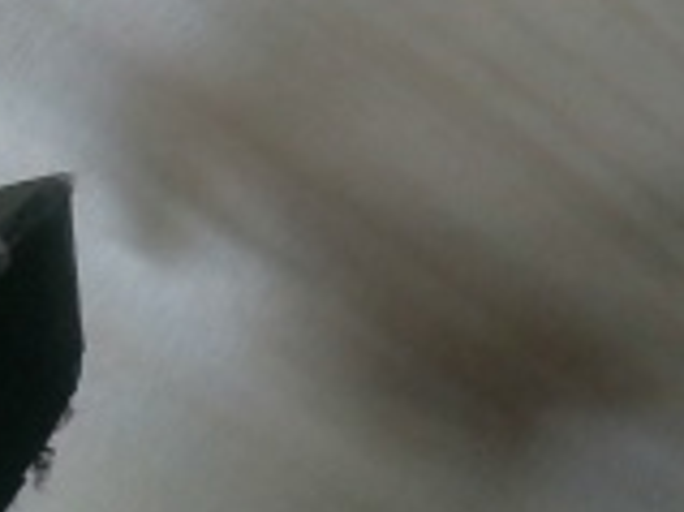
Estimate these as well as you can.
As far as I can tell, pixel [617, 238] is 11.8 cm from the camera.
Pixel [630, 169] has a depth from the camera of 11.5 cm.
Between pixel [294, 320] and pixel [630, 169], the distance is 4.7 cm.
